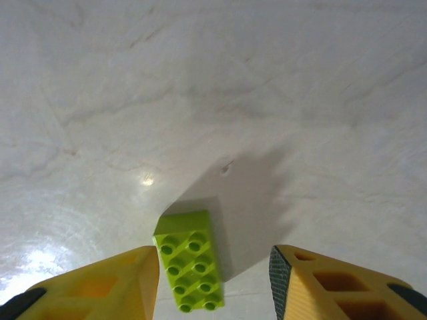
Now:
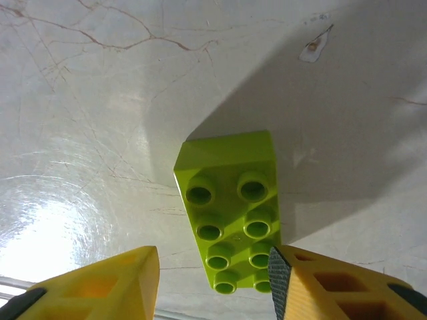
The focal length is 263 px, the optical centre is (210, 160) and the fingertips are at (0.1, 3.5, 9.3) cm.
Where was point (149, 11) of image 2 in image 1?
[141, 154]
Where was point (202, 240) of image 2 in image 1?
[171, 275]
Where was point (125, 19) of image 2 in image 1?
[129, 157]
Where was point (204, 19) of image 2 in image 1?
[168, 158]
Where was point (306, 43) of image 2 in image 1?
[221, 168]
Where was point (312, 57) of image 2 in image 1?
[225, 174]
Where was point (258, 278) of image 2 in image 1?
[206, 300]
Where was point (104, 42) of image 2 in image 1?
[116, 167]
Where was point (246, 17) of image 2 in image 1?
[188, 157]
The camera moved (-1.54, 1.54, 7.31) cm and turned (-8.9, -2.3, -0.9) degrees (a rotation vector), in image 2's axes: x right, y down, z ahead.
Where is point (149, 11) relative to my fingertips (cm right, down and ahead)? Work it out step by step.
Same point in image 1: (141, 154)
Lens distortion: small
Without the rotation = (141, 154) rotated by (8.9, 2.3, 0.9) degrees = (152, 112)
Parallax in y = 112 − 11 = 101 px
Pixels from centre = 112 − 160 = -48 px
Depth = (focal length × move down − pixels from centre × move ahead) ÷ parallax = (263 × 1.54 − (-48) × 7.31) ÷ 101 = (405.02 − (-350.88)) ÷ 101 = 755.9 ÷ 101 = 7.5 cm
Right of the camera = (x − centre x) × depth ÷ focal length = (149 − 210) × 7.5 ÷ 263 = -1.7 cm
Down from the camera = (y − centre y) × depth ÷ focal length = (11 − 160) × 7.5 ÷ 263 = -4.2 cm
Offset = (right, down, depth) − fingertips = (-1.7, -4.2, 7.5) − (0.1, 3.5, 9.3) = (-1.8, -7.7, -1.8) cm
Between the fingers? no
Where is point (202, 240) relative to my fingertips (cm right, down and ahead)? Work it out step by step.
Same point in image 1: (171, 275)
Lens distortion: small
Without the rotation = (171, 275) rotated by (8.9, 2.3, 0.9) degrees = (182, 228)
Parallax in x = 182 − 202 = -20 px
Pixels from centre = 182 − 210 = -28 px
Depth = (focal length × move right − pixels from centre × move ahead) ÷ parallax = (263 × (-1.54) − (-28) × 7.31) ÷ (-20) = (-405.02 − (-204.68)) ÷ (-20) = -200.34 ÷ (-20) = 10.0 cm
Right of the camera = (x − centre x) × depth ÷ focal length = (202 − 210) × 10.0 ÷ 263 = -0.3 cm
Down from the camera = (y − centre y) × depth ÷ focal length = (240 − 160) × 10.0 ÷ 263 = 3.0 cm
Offset = (right, down, depth) − fingertips = (-0.3, 3.0, 10.0) − (0.1, 3.5, 9.3) = (-0.4, -0.5, 0.7) cm
Between the fingers? maybe
